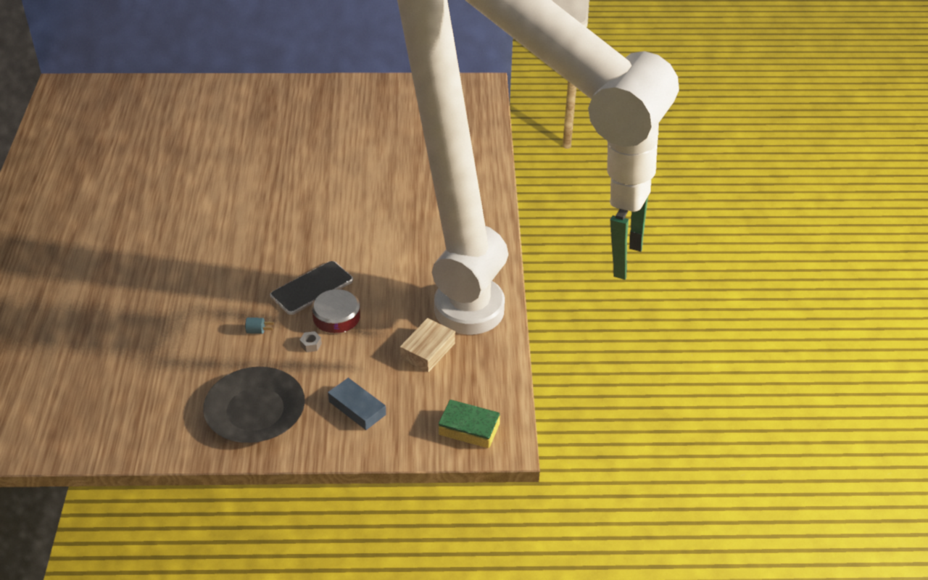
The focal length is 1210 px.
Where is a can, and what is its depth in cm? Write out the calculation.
Location: (336, 311)
Edge pixels: (312, 311), (359, 311)
Span in the image = 359 − 312 = 47 px
Real span ≈ 8.4 cm
Distance from the camera = focal length × real span ÷ span in the image = 1210 × 8.4 ÷ 47 = 216.3 cm
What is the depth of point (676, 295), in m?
3.42
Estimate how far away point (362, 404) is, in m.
1.99
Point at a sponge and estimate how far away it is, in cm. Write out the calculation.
Location: (469, 423)
Edge pixels: (442, 416), (496, 430)
Span in the image = √((496 − 442)² + (430 − 416)²) = 56 px
Real span ≈ 9.1 cm
Distance from the camera = focal length × real span ÷ span in the image = 1210 × 9.1 ÷ 56 = 196.6 cm
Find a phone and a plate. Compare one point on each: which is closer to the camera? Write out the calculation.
Phone: at (310, 287), depth ≈ 221.7 cm
Plate: at (254, 404), depth ≈ 201.5 cm
Compare the depths: 201.5 < 221.7
Answer: plate
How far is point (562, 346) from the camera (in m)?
3.27
